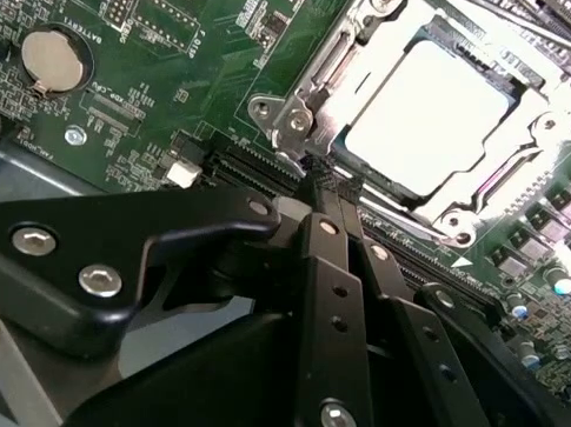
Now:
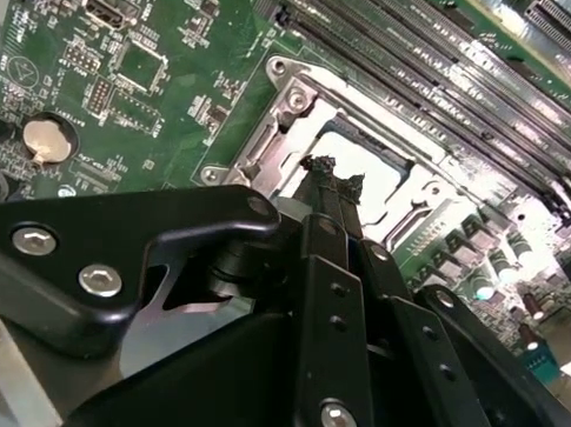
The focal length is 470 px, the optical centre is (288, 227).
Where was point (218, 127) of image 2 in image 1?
[274, 42]
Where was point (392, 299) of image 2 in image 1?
on the gripper
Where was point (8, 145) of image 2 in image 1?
[2, 71]
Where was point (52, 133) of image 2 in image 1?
[59, 49]
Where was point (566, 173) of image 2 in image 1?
out of view
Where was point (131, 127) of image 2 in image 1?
[161, 44]
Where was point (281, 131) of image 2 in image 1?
[359, 42]
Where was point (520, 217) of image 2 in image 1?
out of view
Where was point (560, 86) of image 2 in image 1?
out of view
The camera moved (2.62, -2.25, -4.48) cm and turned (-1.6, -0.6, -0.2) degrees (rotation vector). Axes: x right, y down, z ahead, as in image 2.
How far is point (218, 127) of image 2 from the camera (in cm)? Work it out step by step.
Same point in image 1: (274, 42)
Lens distortion: small
Corrected for the turn = (274, 42) rotated by (1.6, 0.6, 0.2) degrees = (279, 27)
Disparity in y = 27 - 127 = -100 px
Pixels from centre = 27 - 227 = -200 px
Depth = (focal length × move down - pixels from centre × move ahead) / disparity = (470 × (-2.25) - (-200) × (-4.48)) / (-100) = (-1057.5 - 896) / (-100) = -1953.5 / (-100) = 19.5 cm
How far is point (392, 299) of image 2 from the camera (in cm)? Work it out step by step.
Same point in image 1: it moves with the camera, so can't triangulate
Depth by eye ≈ 10.0 cm
